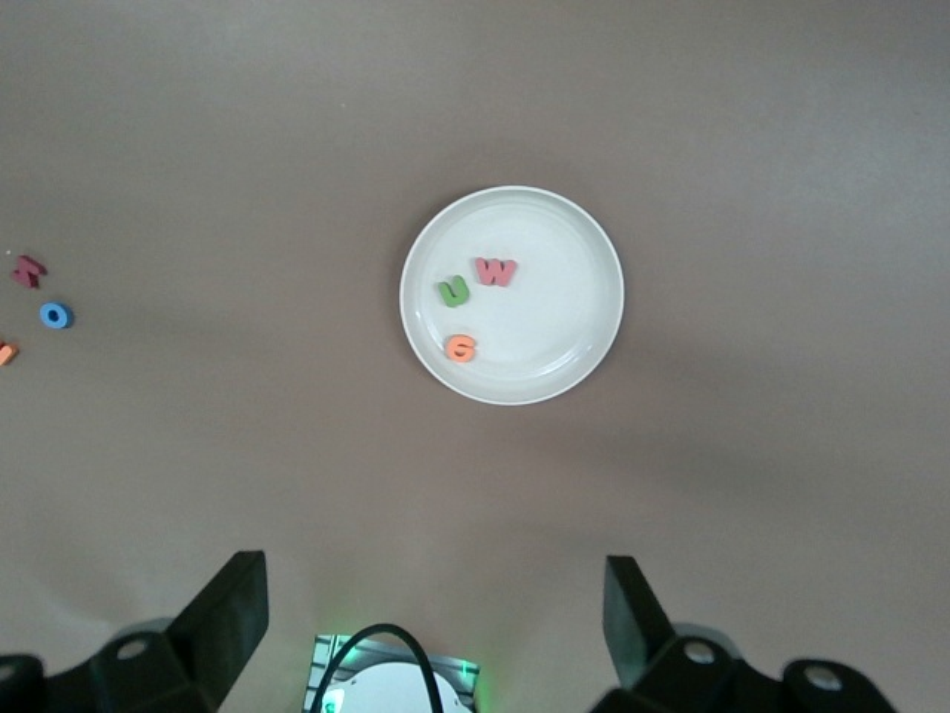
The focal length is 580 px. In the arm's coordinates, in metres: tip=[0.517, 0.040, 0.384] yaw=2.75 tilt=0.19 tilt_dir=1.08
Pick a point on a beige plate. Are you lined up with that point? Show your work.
Beige plate: pixel (570, 238)
Where the gripper would land: (470, 297)
Gap right in the image ≈ 0.089 m
Gap up in the image ≈ 0.053 m
Image right, in the arm's axes = (cos(yaw), sin(yaw)) = (cos(2.75), sin(2.75)) = (-0.924, 0.382)
Image up, in the arm's axes = (-sin(yaw), cos(yaw)) = (-0.382, -0.924)
Move = gap right × image right + gap up × image up = 0.089 × (-0.924, 0.382) + 0.053 × (-0.382, -0.924) = (-0.102, -0.015) m
Goal = tip + move = (0.517, 0.040) + (-0.102, -0.015) = (0.415, 0.025) m
Length of the move = √((-0.102)² + (-0.015)²) = 0.103 m
Lined up (within 0.02 m)? 0.103 ≥ 0.02, so no
